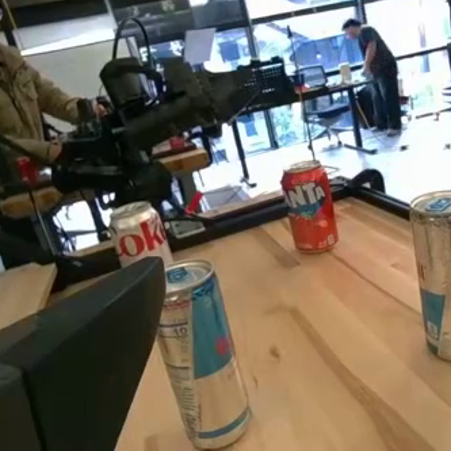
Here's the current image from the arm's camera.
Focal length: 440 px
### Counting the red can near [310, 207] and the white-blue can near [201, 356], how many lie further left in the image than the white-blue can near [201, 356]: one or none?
none

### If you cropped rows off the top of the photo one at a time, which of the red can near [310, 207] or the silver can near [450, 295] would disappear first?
the red can

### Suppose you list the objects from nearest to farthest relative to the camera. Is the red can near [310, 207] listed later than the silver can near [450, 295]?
yes

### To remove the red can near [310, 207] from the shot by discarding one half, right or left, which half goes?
right

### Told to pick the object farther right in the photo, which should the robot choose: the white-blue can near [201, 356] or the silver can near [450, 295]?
the silver can

